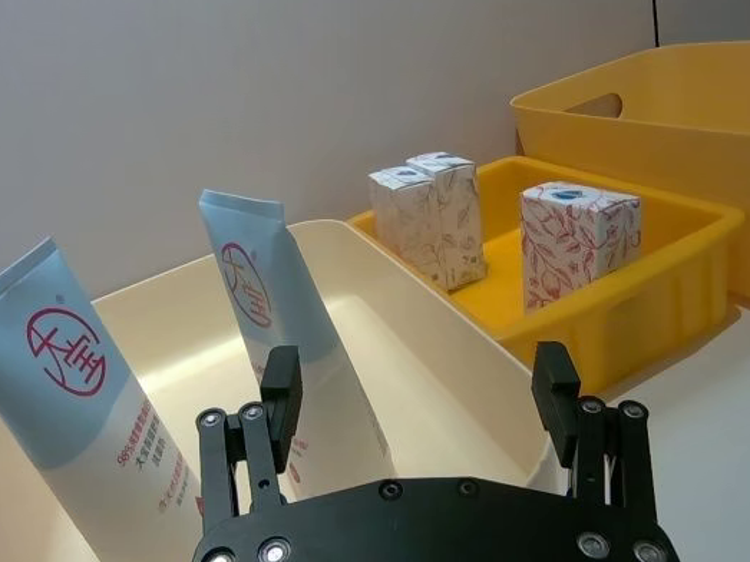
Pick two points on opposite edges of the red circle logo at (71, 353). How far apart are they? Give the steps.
Real size: about 3.7 cm
Endpoints: (33, 315), (102, 383)
Apparent size = sqrt((102 - 33)^2 + (383 - 315)^2) = 97 px
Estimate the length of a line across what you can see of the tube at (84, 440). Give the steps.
Real size: about 5.1 cm
Endpoints: (40, 472), (145, 397)
Apparent size = sqrt((145 - 40)^2 + (472 - 397)^2) = 129 px
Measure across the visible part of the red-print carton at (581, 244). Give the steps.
Real size: about 6.9 cm
Endpoints: (522, 247), (639, 243)
Apparent size = sqrt((639 - 522)^2 + (247 - 243)^2) = 117 px
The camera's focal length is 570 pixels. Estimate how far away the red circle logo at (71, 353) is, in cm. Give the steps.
Distance from the camera = focal length * real size / apparent size = 570 * 3.7 / 97 = 21.7 cm
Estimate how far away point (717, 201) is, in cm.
33.6
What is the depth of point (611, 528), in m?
0.112
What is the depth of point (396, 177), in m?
0.434
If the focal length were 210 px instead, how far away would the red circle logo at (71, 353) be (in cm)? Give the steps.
Distance from the camera = focal length * real size / apparent size = 210 * 3.7 / 97 = 8.0 cm
